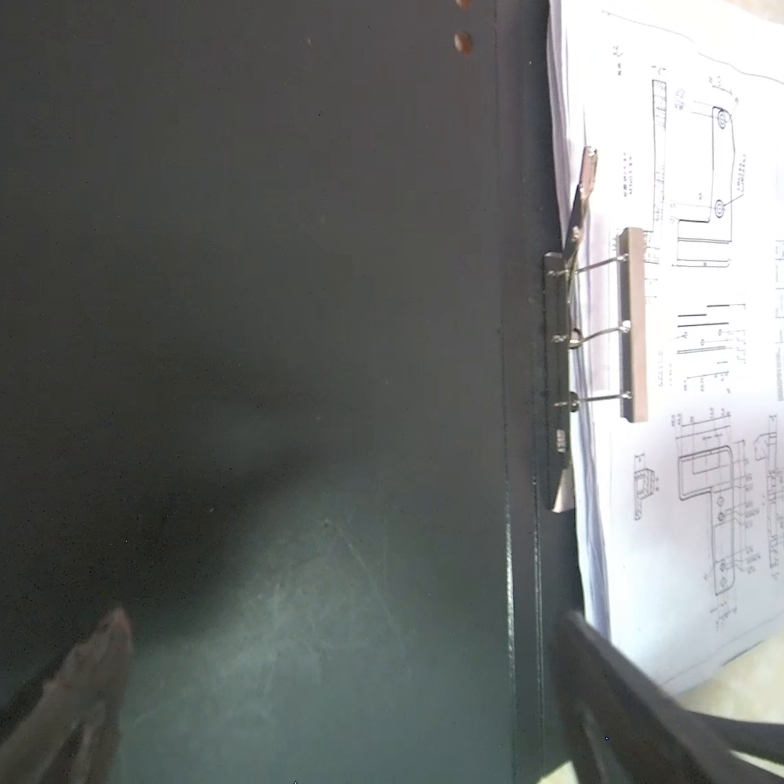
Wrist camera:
1. gripper axis vs the metal clip at 629,326: inside 0.05 m? True or false?
false
2. depth of the metal clip at 629,326
about 0.170 m
